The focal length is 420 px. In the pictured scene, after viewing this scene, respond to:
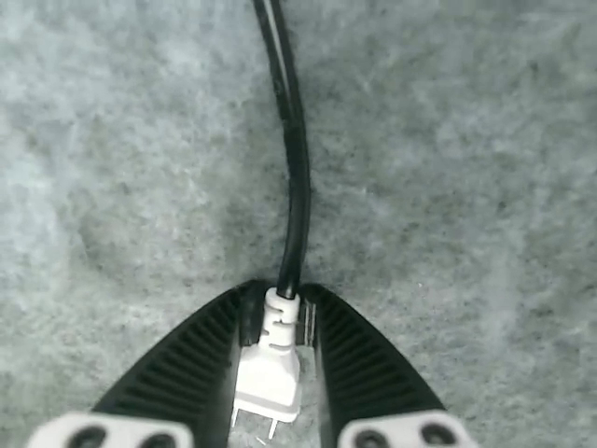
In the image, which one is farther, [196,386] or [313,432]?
[313,432]

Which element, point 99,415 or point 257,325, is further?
point 257,325

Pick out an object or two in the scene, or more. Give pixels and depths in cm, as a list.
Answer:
- two-prong plug (268, 373): 11.6 cm

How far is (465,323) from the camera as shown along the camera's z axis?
0.389ft

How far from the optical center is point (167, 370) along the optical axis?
88 millimetres

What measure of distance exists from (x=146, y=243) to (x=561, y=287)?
11.0cm

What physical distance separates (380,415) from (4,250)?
0.103m

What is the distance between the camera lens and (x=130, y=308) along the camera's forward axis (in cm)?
11.9

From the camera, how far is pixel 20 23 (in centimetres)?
8.7

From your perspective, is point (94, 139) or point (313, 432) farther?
point (313, 432)

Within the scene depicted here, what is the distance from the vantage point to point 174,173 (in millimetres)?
101

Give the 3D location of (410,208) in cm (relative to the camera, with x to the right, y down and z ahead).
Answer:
(2.5, -0.4, 10.3)

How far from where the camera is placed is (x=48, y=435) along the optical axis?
0.070 metres

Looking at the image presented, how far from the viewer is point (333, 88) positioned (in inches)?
3.59

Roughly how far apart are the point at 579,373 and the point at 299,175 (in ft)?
0.344

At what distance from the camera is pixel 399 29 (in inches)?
3.38

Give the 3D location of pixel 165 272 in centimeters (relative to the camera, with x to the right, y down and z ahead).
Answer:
(-3.9, 1.3, 11.4)

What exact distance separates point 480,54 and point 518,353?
0.278ft
